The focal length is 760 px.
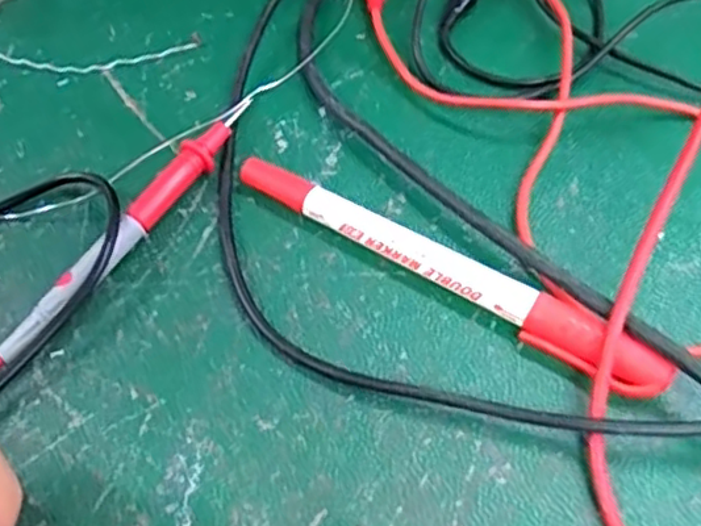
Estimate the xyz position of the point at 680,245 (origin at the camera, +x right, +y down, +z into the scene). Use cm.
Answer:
(9.9, -0.5, 23.1)

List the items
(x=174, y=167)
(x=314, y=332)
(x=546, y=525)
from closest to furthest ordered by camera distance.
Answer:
(x=546, y=525) < (x=314, y=332) < (x=174, y=167)

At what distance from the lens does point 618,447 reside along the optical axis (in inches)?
7.89

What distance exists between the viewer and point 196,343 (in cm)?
22.0

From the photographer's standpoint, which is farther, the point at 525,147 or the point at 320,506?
the point at 525,147

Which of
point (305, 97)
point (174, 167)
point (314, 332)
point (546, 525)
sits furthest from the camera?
point (305, 97)

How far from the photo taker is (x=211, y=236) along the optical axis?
23.9cm

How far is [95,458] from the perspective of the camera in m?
0.203

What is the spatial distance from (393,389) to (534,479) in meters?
0.042

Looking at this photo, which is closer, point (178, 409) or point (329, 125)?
point (178, 409)

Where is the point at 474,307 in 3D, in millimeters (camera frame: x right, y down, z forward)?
(36, 13, 223)

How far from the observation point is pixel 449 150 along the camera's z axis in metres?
0.254

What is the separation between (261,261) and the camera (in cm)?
23.3

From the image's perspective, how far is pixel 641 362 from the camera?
7.91 inches

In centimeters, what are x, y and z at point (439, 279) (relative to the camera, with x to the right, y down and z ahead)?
(2.6, 0.5, 22.1)

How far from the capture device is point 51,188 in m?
0.245

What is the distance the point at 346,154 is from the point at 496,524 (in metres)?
0.126

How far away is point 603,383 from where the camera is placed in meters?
0.199

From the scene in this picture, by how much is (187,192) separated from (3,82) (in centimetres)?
9.3

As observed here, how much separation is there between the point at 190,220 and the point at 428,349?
8.7cm

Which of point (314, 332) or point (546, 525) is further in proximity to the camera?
point (314, 332)

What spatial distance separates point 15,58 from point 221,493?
18.7 centimetres

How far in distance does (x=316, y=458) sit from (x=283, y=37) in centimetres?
15.9
